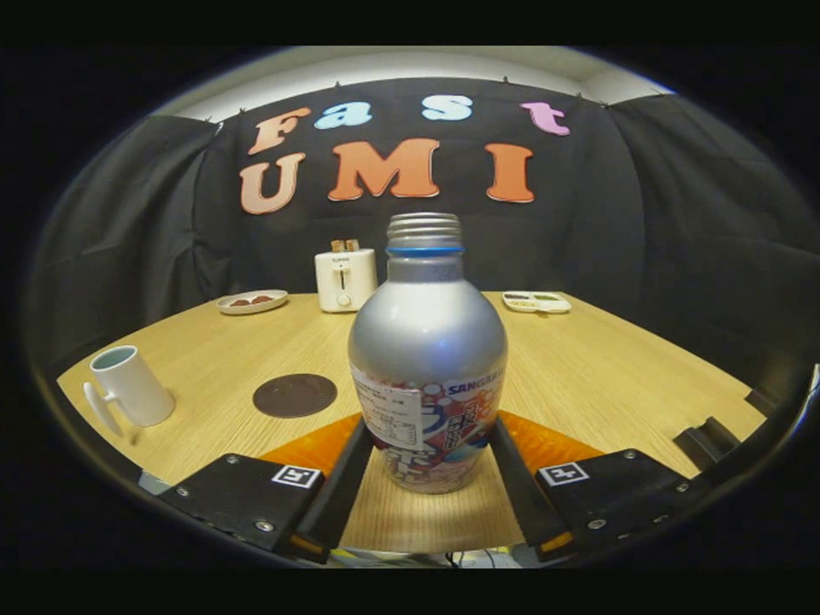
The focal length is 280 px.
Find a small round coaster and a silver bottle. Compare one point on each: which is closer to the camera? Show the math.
Small round coaster: pixel (291, 395), depth: about 27.4 cm
Silver bottle: pixel (428, 334), depth: about 9.4 cm
Comparison: 9.4 < 27.4
Answer: silver bottle
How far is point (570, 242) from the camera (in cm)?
82.1
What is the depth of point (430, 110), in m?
0.731
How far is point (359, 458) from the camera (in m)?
0.110
